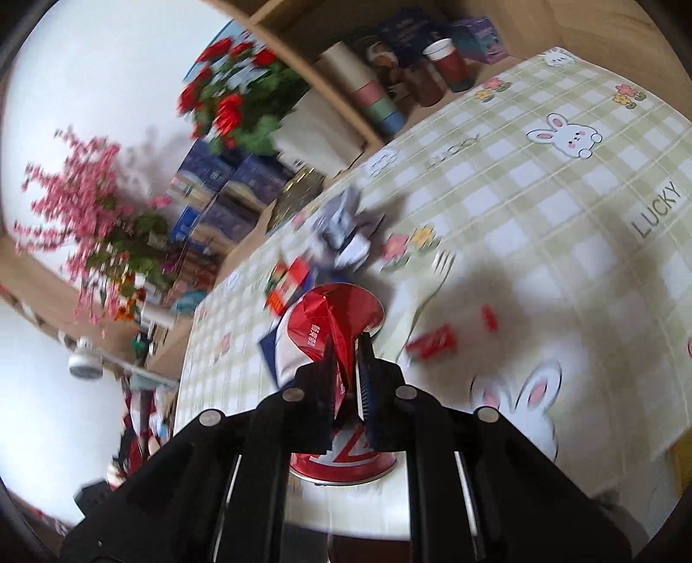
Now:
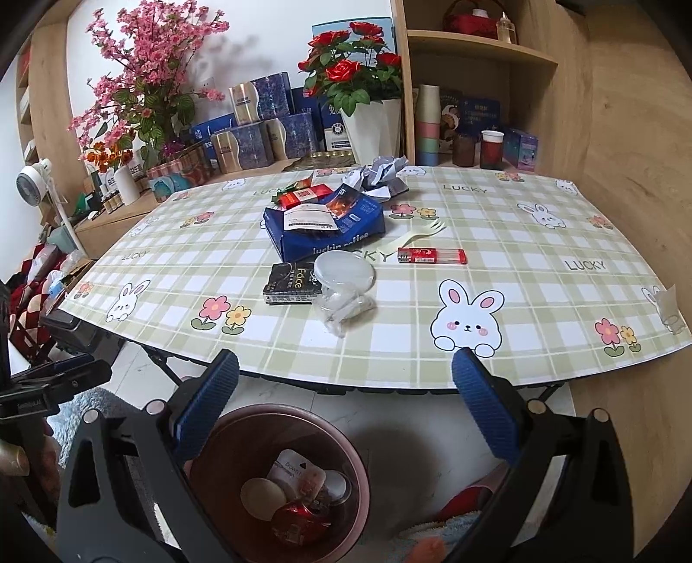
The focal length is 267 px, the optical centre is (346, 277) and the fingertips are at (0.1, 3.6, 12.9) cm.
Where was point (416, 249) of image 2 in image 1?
[425, 338]
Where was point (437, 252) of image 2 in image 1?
[452, 335]
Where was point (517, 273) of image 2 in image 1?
[573, 304]
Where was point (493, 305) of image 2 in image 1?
[546, 395]
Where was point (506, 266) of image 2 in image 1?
[556, 296]
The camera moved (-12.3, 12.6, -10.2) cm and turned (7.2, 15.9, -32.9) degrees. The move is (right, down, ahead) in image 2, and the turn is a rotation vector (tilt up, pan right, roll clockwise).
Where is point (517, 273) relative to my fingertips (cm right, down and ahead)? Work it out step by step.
In image 1: (573, 304)
Lens distortion: too large to triangulate
Estimated depth ≈ 27.9 cm
Right of the camera ≈ 20.9 cm
Down from the camera ≈ -0.5 cm
Offset = (right, down, depth) − fingertips = (20.9, -0.5, 27.9) − (0.1, 3.6, 12.9) = (20.8, -4.1, 15.0) cm
Would the fingertips close on that exact spot? no
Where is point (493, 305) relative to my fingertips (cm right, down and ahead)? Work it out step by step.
In image 1: (546, 395)
Lens distortion: too large to triangulate
Estimated depth ≈ 24.7 cm
Right of the camera ≈ 15.3 cm
Down from the camera ≈ 2.9 cm
Offset = (right, down, depth) − fingertips = (15.3, 2.9, 24.7) − (0.1, 3.6, 12.9) = (15.2, -0.7, 11.8) cm
Would the fingertips close on that exact spot? no
